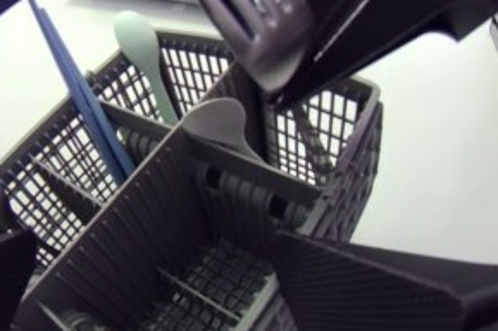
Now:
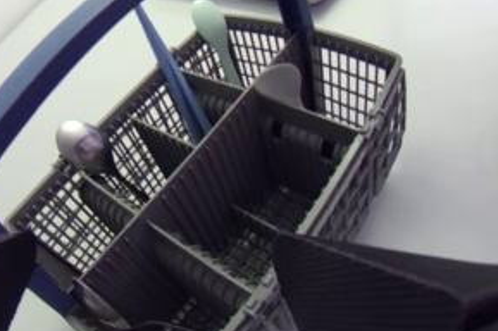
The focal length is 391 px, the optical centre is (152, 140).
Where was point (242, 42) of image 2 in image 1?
[177, 63]
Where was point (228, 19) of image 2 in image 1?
[160, 35]
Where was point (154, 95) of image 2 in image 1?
[64, 131]
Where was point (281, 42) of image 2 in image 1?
[224, 64]
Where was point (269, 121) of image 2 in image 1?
[204, 168]
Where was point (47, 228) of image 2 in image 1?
out of view
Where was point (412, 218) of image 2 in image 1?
hidden
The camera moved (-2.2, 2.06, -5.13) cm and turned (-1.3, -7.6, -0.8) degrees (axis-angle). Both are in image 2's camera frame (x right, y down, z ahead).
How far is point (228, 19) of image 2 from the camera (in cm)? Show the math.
Same point in image 1: (160, 35)
Lens distortion: too large to triangulate
Estimated depth: about 28.5 cm
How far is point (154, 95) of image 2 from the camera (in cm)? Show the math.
Same point in image 1: (64, 131)
Lens distortion: small
Without the rotation = (64, 131) rotated by (1.3, 7.6, 0.8) degrees = (117, 122)
Parallax in x = 117 - 154 = -37 px
Pixels from centre = 117 - 152 = -35 px
Depth = (focal length * move right - pixels from centre * move ahead) / parallax = (391 * (-2.2) - (-35) * (-5.13)) / (-37) = (-860.2 - 179.55) / (-37) = -1039.75 / (-37) = 28.1 cm
